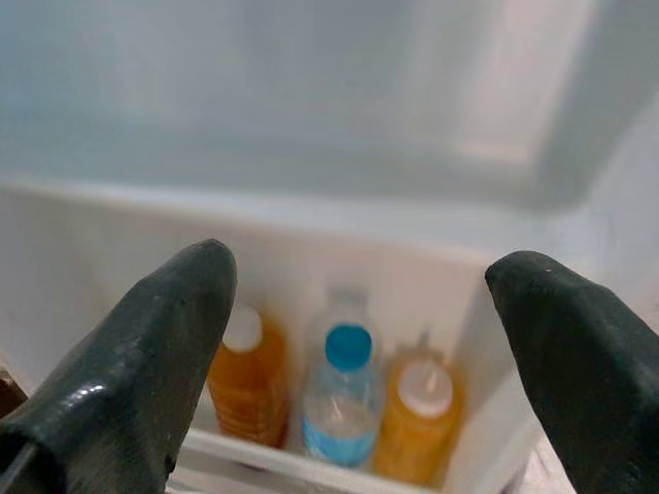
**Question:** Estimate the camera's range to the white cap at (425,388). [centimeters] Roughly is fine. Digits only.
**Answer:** 29

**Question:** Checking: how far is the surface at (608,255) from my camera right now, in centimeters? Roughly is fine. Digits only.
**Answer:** 14

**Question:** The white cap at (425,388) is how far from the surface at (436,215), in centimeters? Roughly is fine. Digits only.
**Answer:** 17

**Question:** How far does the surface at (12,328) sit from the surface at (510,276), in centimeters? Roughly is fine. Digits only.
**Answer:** 34

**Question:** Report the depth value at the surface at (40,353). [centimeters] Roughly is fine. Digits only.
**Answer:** 32

